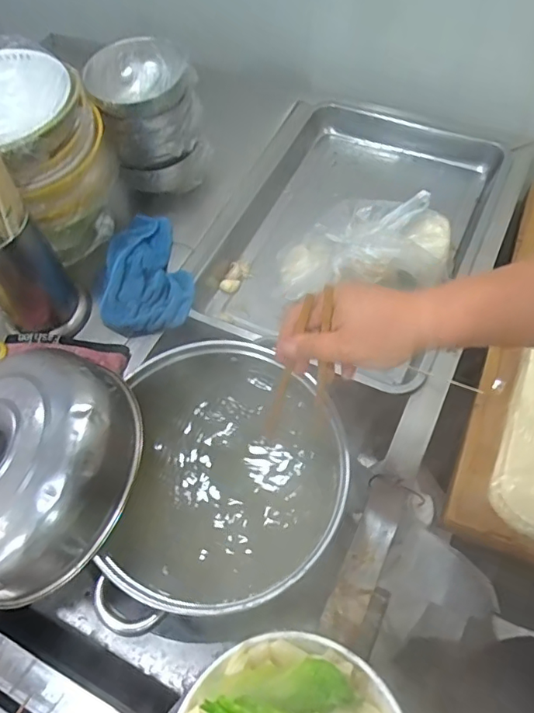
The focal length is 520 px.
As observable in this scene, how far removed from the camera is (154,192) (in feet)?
2.650

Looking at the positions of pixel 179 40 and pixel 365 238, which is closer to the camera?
pixel 365 238

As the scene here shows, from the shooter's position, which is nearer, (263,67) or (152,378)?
(152,378)

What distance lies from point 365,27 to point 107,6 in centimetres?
50.0

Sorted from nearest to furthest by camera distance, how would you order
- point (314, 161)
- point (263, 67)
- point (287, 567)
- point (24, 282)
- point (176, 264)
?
point (287, 567), point (24, 282), point (176, 264), point (314, 161), point (263, 67)

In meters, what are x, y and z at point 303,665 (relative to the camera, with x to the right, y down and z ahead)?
(0.029, 0.244, 0.416)

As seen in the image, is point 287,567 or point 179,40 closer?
point 287,567

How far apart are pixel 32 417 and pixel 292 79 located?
2.877ft

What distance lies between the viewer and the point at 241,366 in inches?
23.58

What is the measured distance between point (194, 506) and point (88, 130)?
0.477 meters

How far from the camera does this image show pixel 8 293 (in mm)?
635

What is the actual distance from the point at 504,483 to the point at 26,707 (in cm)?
54.9

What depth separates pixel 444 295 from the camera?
0.407m

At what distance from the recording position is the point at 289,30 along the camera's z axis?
0.934 metres

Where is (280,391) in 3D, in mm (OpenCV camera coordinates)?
(15, 40, 591)

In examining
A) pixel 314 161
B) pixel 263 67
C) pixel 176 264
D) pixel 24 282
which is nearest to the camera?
pixel 24 282

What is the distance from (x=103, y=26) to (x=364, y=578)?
1.117 metres

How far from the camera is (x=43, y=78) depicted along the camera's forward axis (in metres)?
0.638

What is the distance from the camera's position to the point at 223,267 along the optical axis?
781 mm

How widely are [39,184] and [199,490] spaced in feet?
1.339

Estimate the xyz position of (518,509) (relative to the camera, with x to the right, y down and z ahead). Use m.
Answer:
(0.283, 0.173, 0.592)

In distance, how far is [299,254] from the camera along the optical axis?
28.85 inches

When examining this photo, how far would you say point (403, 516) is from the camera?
1.966ft
